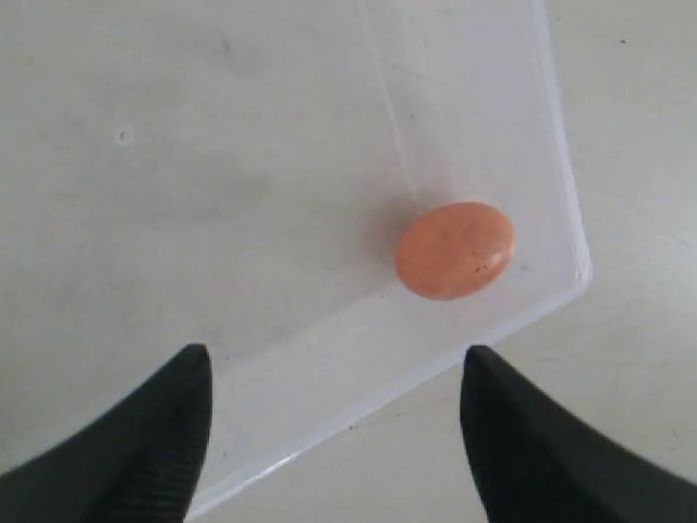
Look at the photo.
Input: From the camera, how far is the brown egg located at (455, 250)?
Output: 233 mm
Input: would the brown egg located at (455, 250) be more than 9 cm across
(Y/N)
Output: N
